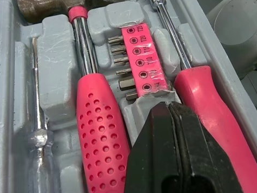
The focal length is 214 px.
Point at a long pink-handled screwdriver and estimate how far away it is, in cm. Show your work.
Location: (192, 81)
Edges: (188, 105), (216, 91)
Size in pixels = √((216 - 188)² + (105 - 91)²) = 31 px
Real size ≈ 1.5 cm
Depth = focal length × real size / size in pixels = 214 × 1.5 / 31 = 10.4 cm
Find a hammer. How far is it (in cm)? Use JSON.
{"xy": [87, 76], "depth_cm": 10.4}
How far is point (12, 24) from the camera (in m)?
0.120
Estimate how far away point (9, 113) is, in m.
0.097
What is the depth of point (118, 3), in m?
0.128
